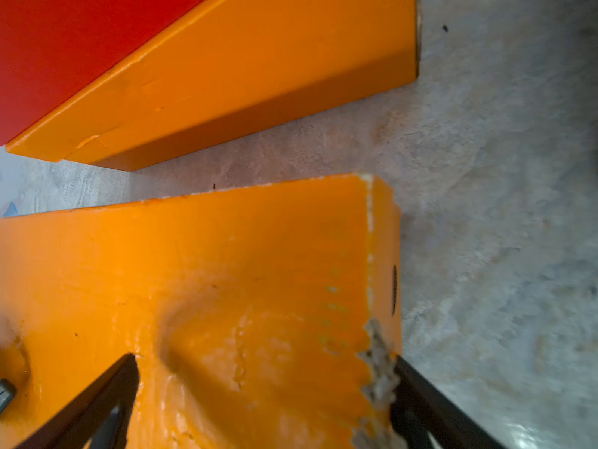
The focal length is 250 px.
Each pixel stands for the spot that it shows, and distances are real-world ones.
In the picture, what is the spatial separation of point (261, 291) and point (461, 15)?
0.641 ft

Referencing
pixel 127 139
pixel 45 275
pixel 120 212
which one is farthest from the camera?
pixel 127 139

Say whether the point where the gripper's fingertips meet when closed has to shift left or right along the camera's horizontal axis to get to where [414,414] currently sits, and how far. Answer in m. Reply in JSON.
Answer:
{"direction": "right", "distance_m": 0.047}

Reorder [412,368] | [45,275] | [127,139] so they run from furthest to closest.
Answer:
[127,139], [45,275], [412,368]

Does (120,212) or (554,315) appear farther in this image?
(554,315)

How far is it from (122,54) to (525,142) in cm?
22.0

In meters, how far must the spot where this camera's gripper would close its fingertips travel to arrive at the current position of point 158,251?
0.063

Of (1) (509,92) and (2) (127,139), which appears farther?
(2) (127,139)

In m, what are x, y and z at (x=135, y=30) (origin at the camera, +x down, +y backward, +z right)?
(-0.085, -0.109, -0.077)

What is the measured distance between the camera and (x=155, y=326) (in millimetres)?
100

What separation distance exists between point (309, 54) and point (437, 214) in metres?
0.118

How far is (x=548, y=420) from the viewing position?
151 millimetres

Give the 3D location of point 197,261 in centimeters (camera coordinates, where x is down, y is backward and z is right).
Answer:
(1.3, -9.2, -3.9)

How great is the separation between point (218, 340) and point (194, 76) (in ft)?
0.436

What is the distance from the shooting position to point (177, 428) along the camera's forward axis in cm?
9.4

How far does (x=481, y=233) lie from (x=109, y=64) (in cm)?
22.8

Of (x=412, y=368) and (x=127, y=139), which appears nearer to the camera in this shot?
(x=412, y=368)

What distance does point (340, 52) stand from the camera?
0.450ft

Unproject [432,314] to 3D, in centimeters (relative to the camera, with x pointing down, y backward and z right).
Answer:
(5.3, -17.1, 8.3)

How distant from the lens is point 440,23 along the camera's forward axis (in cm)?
17.1

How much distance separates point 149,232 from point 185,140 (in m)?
0.151

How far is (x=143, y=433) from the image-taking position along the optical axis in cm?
10.3

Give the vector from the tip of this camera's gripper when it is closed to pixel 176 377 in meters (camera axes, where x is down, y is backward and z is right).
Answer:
(0.007, -0.001, -0.037)

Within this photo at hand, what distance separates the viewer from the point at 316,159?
0.664 feet

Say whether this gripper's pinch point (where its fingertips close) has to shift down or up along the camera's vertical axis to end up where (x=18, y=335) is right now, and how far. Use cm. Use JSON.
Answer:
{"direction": "down", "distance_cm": 3.1}

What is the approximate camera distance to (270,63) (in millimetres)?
137

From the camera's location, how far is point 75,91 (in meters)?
0.141
